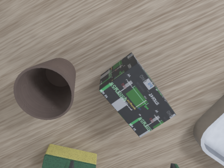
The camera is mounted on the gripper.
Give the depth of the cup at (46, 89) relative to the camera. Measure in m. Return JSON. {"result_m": 0.31}
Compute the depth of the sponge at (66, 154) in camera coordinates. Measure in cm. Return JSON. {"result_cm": 37}
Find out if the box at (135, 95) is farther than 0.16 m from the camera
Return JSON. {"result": true}
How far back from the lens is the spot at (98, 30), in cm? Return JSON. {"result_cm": 31}
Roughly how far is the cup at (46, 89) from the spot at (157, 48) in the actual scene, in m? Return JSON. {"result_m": 0.20}
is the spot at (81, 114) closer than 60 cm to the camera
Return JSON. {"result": true}
